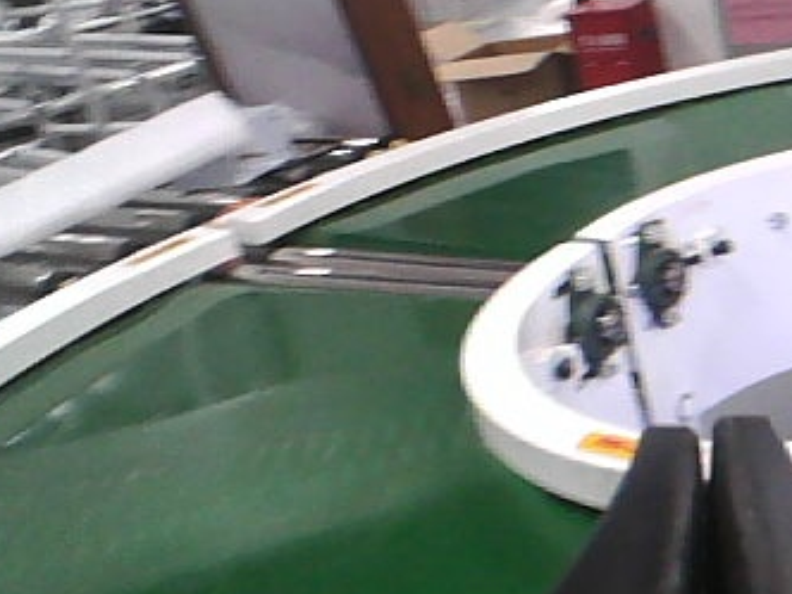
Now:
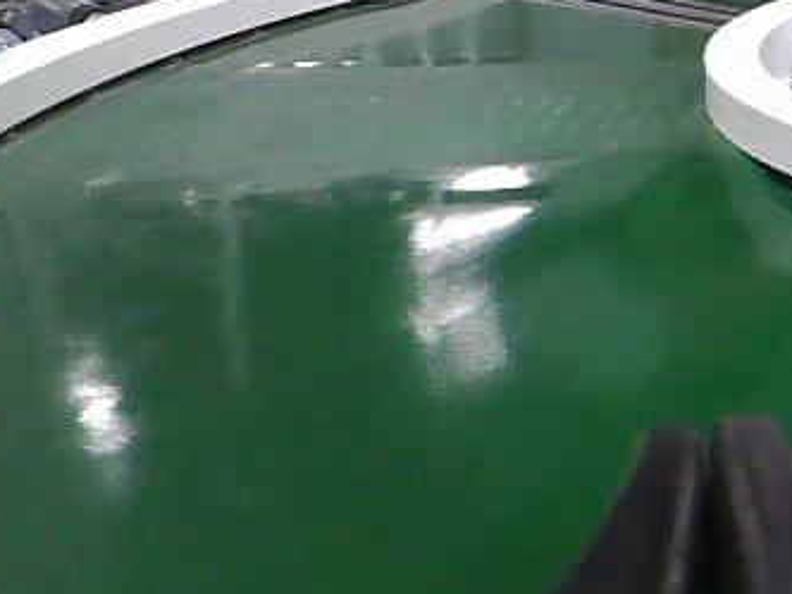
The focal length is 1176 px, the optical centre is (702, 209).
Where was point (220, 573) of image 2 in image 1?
out of view
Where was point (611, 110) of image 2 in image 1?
[383, 439]
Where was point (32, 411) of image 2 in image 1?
out of view
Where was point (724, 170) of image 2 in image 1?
[507, 501]
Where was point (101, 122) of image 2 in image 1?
out of view
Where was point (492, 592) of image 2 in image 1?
out of view
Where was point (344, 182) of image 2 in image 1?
out of view
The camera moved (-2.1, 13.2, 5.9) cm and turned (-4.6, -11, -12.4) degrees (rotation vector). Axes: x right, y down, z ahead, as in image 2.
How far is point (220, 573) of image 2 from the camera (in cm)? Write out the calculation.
In image 1: out of view, so can't triangulate
Depth ~ 37.9 cm
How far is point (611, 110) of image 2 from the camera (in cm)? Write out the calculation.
In image 1: (383, 439)
Lens distortion: small
Corrected for the turn = (383, 439) rotated by (4.6, 11, 12.4) degrees = (587, 290)
Disparity in y = 290 - 110 = 180 px
Pixels from centre = 290 - 209 = 81 px
Depth = (focal length * move down - pixels from centre * move ahead) / disparity = (1176 * 13.2 - 81 * 5.9) / 180 = (15523.2 - 477.9) / 180 = 15045.3 / 180 = 83.6 cm
